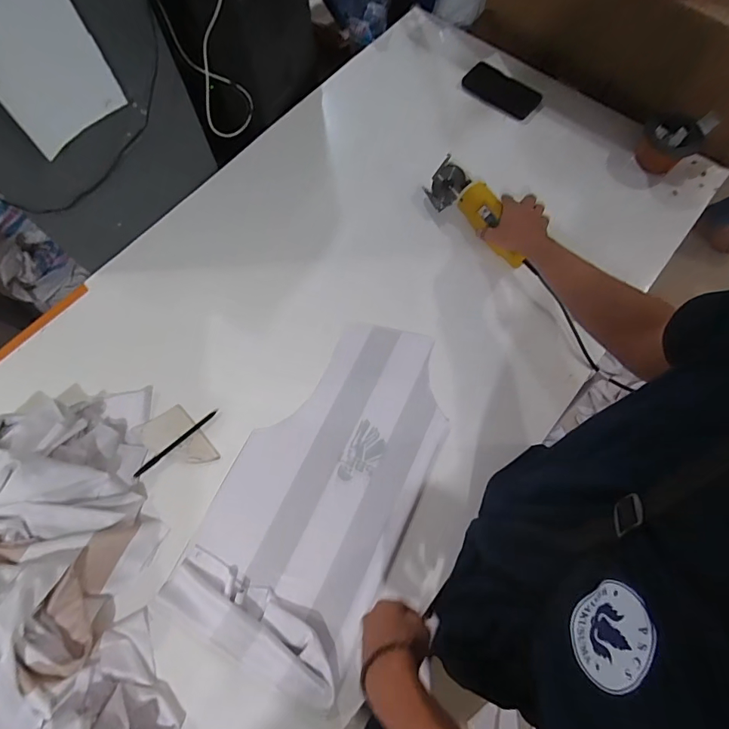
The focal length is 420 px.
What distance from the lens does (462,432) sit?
0.67 metres

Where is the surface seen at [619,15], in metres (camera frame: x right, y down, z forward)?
(0.525, -0.719, 0.868)

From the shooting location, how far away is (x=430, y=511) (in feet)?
2.09

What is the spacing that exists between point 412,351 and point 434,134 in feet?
1.74

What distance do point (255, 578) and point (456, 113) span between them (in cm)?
96.0

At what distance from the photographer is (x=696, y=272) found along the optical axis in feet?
5.51

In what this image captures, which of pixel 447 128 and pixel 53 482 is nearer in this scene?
pixel 53 482

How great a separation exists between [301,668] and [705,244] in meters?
1.96

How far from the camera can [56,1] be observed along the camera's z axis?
0.49 metres

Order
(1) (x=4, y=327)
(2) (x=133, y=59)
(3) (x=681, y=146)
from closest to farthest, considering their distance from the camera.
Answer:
(2) (x=133, y=59)
(3) (x=681, y=146)
(1) (x=4, y=327)

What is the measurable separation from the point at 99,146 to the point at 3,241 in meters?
1.04

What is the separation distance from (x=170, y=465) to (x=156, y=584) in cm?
16.2

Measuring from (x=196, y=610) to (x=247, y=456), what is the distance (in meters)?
0.21

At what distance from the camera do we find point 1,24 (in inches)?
18.43

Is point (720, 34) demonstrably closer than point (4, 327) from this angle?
Yes

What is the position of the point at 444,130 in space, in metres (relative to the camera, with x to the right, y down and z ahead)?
(0.174, -0.507, 0.912)

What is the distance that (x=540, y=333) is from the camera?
70.7 centimetres

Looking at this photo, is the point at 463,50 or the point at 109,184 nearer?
the point at 109,184

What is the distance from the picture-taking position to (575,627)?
0.26m

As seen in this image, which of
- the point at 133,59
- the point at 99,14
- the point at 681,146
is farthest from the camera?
the point at 681,146

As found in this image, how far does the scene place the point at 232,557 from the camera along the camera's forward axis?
1.970 ft

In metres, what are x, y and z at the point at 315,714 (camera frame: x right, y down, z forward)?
(-0.062, 0.449, 0.541)

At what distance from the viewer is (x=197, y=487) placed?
0.63m
